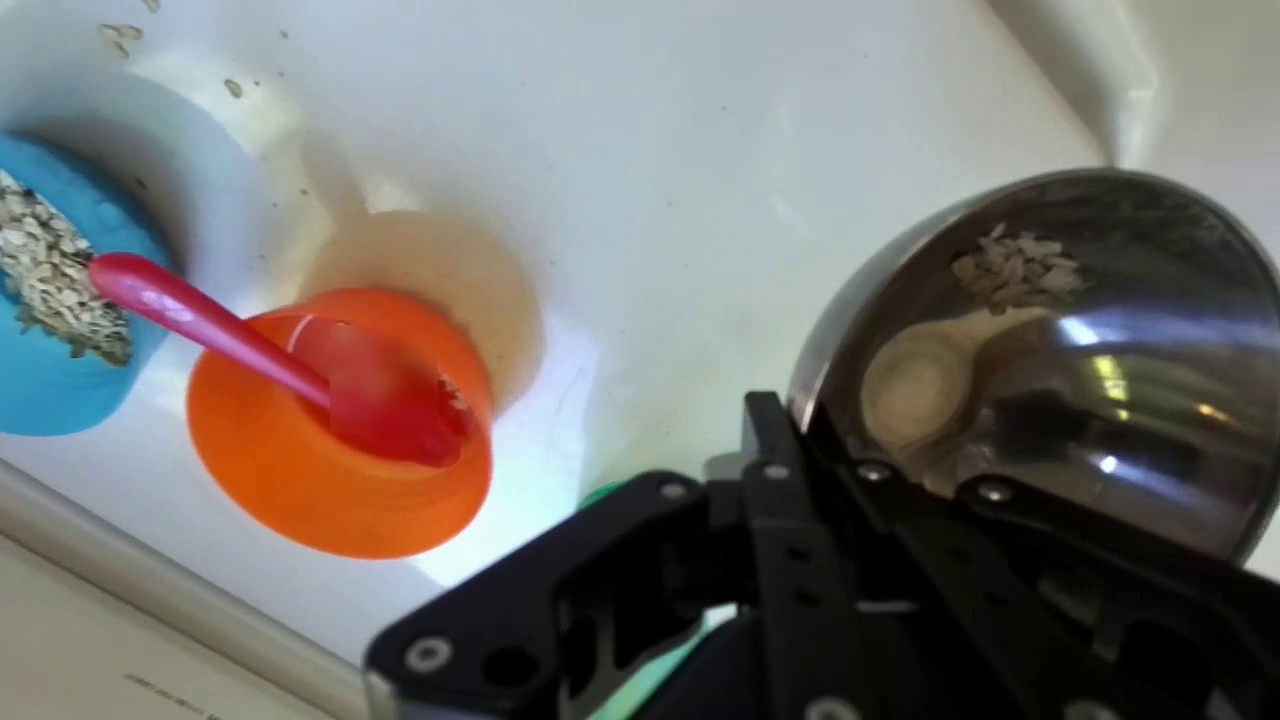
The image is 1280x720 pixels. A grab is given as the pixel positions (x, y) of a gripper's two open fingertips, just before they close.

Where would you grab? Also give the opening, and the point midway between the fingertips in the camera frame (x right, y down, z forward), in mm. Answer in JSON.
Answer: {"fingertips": [[404, 364], [437, 260]], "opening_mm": 53, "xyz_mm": [-91, -19, 296]}

